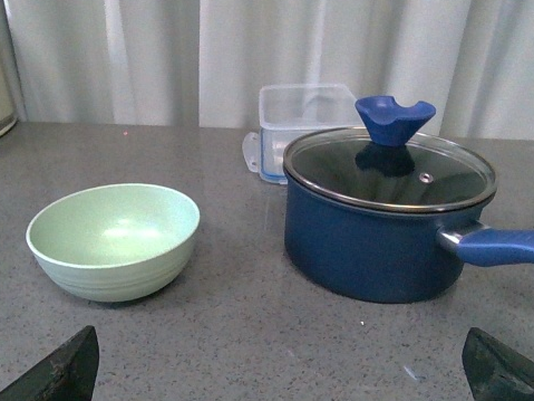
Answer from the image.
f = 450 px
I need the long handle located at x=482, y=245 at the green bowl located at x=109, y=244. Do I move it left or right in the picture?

left

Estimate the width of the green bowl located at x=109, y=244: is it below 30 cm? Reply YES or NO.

YES

